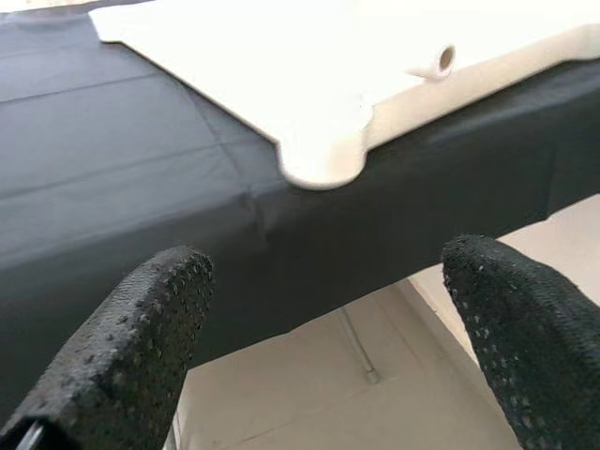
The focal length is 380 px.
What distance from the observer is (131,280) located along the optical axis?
0.248ft

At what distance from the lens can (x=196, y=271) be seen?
9.0 cm

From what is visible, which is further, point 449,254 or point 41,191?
point 41,191

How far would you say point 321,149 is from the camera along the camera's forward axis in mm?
211

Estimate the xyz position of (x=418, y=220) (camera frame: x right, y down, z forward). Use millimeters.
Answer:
(77, -4, 255)

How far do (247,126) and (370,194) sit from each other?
11.3cm

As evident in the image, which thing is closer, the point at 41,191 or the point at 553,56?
the point at 41,191

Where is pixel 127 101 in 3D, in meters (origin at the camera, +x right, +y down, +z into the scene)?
(-0.154, -0.110, 0.336)

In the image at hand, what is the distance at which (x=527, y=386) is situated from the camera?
2.67 inches

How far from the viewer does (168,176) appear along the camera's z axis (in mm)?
236

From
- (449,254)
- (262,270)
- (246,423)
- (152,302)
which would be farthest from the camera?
(246,423)

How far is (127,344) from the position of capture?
0.061m

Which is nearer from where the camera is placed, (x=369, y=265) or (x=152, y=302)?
(x=152, y=302)

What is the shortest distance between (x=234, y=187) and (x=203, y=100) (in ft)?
0.471

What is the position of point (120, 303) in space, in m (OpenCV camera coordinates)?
(-0.032, 0.014, 0.068)

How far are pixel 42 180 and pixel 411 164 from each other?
231mm

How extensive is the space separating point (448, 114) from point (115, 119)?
10.10 inches

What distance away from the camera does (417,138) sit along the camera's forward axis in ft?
0.822

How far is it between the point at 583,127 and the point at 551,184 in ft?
0.149

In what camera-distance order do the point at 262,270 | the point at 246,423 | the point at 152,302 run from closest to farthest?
the point at 152,302, the point at 262,270, the point at 246,423

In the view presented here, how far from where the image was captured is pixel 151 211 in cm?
21.1

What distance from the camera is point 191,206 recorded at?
21.3 centimetres

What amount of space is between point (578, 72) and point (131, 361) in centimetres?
37.7
